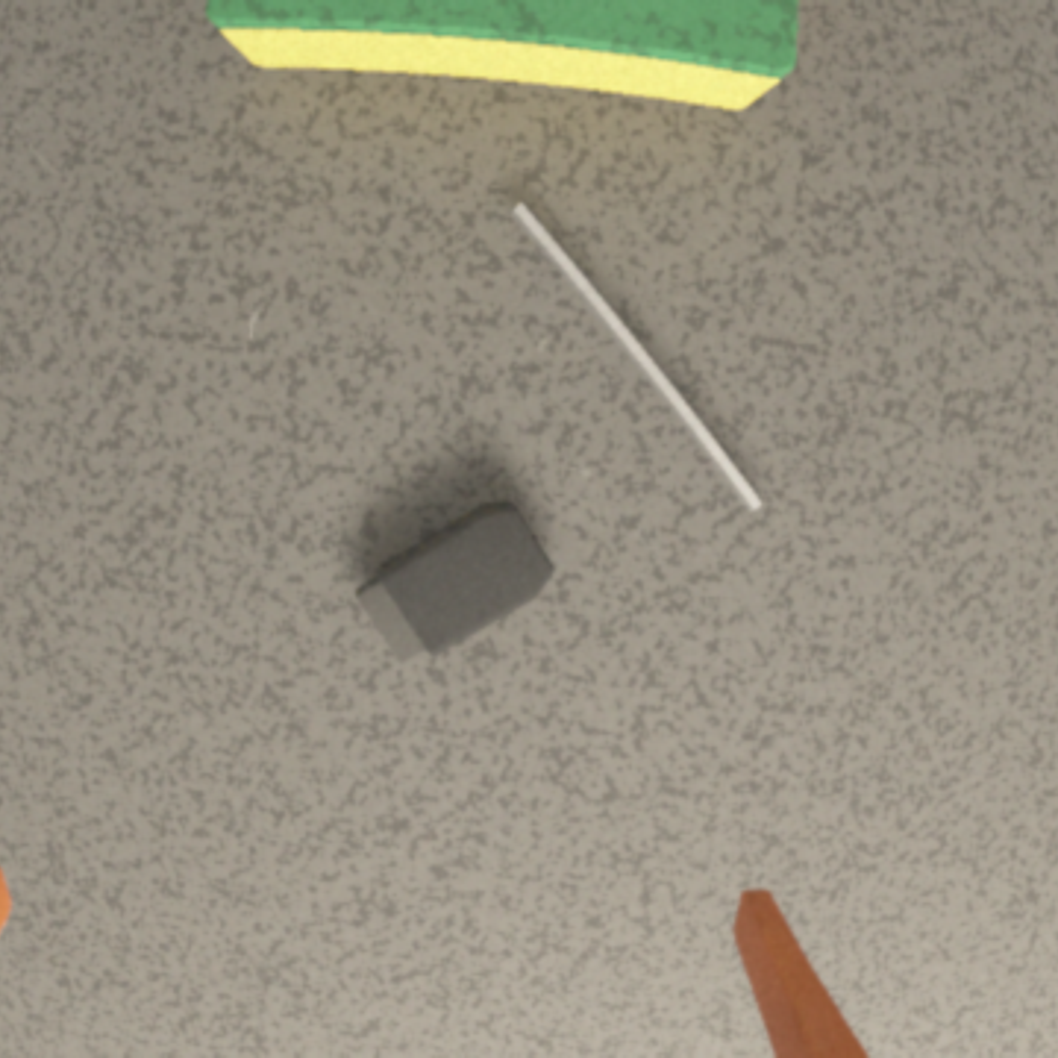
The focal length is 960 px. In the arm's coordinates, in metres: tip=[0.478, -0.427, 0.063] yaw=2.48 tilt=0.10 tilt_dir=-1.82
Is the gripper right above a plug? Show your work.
Plug: at (456, 580)
Spot straight below the gripper: (420, 635)
Gap right in the image ~ 0.008 m
Gap up in the image ~ 0.013 m
Image right, in the arm's axes = (cos(yaw), sin(yaw)) = (cos(2.48), sin(2.48)) = (-0.789, 0.614)
Image up, in the arm's axes = (-sin(yaw), cos(yaw)) = (-0.614, -0.789)
Move = gap right * image right + gap up * image up = 0.008 * (-0.789, 0.614) + 0.013 * (-0.614, -0.789) = (-0.014, -0.005) m
New position = tip + move = (0.478, -0.427) + (-0.014, -0.005) = (0.464, -0.432) m
Length of the move = sqrt((-0.014)**2 + (-0.005)**2) = 0.015 m
Lined up (within 0.02 m)? 0.015 < 0.02, so yes
